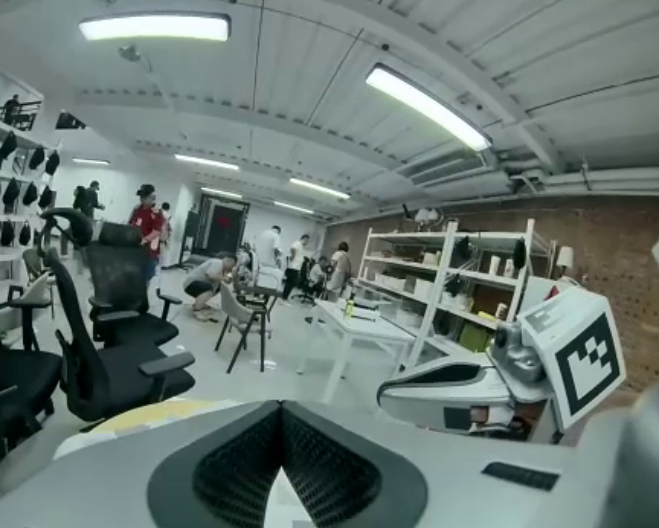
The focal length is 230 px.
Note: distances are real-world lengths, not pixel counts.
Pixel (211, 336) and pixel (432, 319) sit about 2.71 meters from each other.
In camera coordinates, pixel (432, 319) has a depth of 2.78 meters.
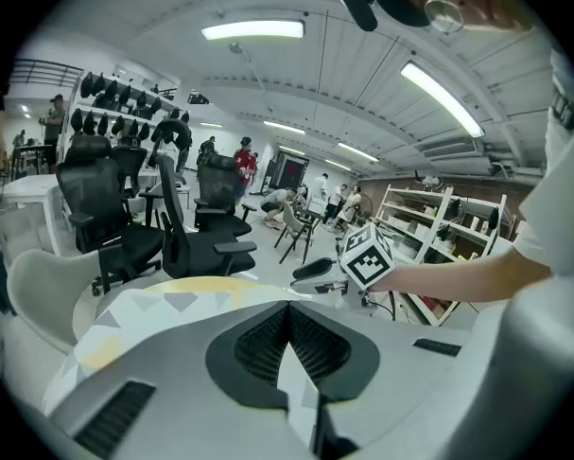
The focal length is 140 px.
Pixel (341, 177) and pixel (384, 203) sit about 2.39 meters from each other.
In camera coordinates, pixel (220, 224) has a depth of 1.37 meters.
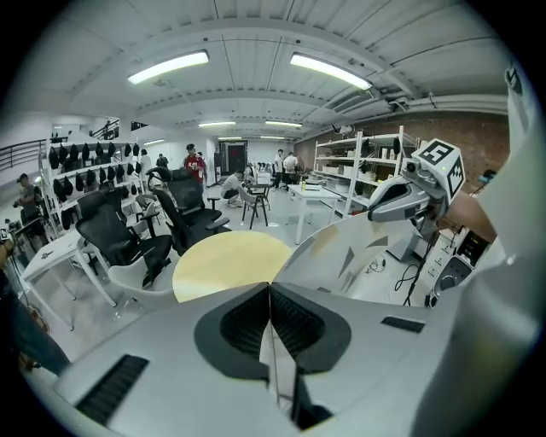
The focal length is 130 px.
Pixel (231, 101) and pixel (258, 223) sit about 3.47 meters from each other.
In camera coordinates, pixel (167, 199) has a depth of 0.77 meters.
